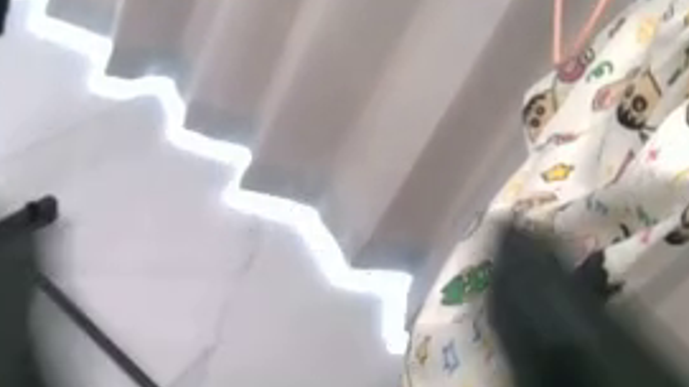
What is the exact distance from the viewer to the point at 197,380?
1279 millimetres

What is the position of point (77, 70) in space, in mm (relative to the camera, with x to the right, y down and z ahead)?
(-541, -252, 1635)

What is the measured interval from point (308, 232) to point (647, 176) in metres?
1.160

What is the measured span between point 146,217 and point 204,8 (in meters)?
0.401

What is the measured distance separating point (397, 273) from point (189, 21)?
61.2 cm

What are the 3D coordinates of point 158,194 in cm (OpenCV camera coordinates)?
(-34.6, 0.0, 150.8)

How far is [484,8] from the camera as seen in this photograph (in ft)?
4.114

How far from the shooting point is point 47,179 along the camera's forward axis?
4.687 feet

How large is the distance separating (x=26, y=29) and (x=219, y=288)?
710 millimetres

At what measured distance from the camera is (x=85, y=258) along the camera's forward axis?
134.9 cm

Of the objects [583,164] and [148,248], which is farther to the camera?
[148,248]

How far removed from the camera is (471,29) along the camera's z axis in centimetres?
127.5

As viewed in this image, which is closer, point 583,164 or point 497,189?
point 583,164

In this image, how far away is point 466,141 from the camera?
53.39 inches

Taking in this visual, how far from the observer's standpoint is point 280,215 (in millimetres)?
1586

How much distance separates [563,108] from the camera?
76.4cm

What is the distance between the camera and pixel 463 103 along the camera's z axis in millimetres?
1322

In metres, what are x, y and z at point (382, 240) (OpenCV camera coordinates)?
(0.060, 0.083, 1.498)

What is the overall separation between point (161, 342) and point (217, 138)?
1.555 ft

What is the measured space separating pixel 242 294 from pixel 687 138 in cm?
107.4
